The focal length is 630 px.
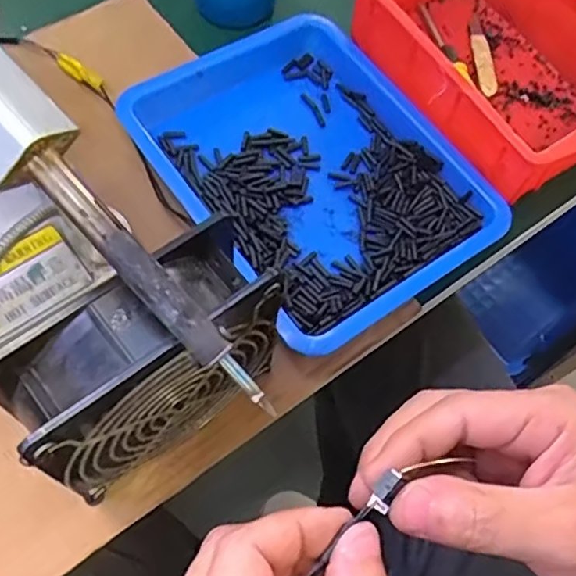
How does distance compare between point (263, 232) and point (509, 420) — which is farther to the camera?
point (263, 232)

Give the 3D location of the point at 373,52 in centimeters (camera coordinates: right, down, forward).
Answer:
(6.1, -16.8, 45.1)

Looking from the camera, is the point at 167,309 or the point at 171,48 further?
the point at 171,48

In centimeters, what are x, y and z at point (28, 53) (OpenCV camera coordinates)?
(-18.2, -16.5, 44.8)

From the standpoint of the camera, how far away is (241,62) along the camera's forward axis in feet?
1.538

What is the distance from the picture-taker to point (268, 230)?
1.283ft

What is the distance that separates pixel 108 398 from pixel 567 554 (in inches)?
6.99

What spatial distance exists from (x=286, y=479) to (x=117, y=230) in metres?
0.543

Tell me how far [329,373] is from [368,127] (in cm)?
18.7

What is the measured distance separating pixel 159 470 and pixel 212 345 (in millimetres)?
140

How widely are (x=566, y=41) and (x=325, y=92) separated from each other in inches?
7.69

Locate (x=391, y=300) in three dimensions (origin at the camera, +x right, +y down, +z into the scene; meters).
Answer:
(0.062, 0.008, 0.377)

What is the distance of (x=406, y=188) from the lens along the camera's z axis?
417 mm

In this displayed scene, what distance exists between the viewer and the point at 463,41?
0.485 metres

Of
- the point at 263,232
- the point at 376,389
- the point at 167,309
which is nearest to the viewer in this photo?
the point at 167,309

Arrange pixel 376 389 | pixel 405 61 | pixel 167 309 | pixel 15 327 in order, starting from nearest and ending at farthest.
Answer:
pixel 167 309, pixel 15 327, pixel 405 61, pixel 376 389

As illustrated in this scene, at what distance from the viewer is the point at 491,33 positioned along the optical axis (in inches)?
19.54

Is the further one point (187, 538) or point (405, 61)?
point (187, 538)

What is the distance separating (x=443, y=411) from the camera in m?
0.245

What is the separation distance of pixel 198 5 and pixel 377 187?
0.206 meters

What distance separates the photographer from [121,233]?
22.3 centimetres

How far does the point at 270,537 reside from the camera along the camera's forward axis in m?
0.212

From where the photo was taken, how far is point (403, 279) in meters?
0.377
